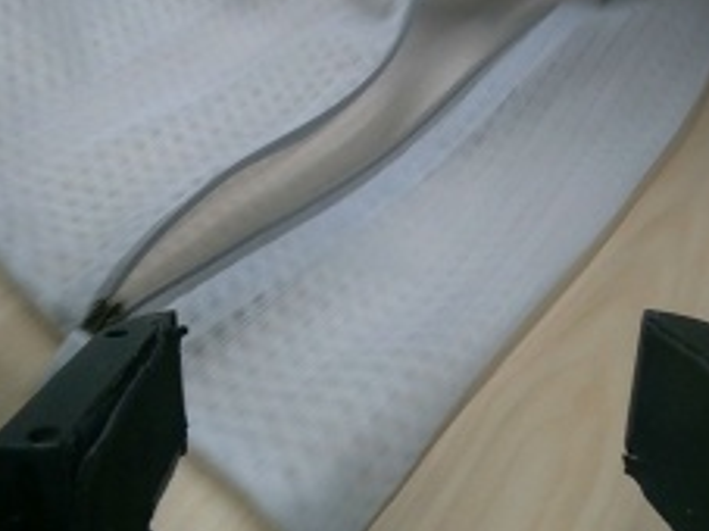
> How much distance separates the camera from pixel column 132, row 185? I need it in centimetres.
20.2
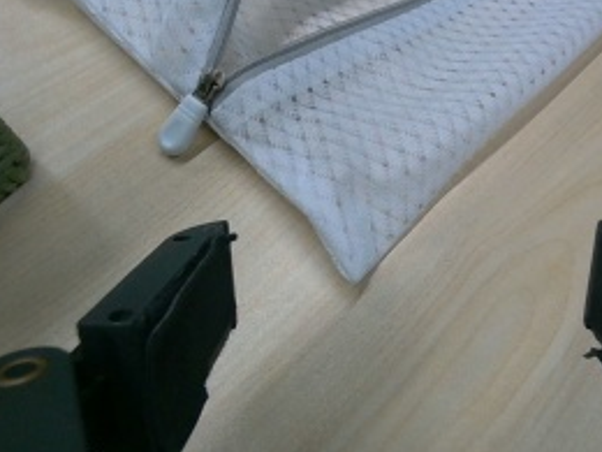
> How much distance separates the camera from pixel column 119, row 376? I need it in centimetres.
6.9
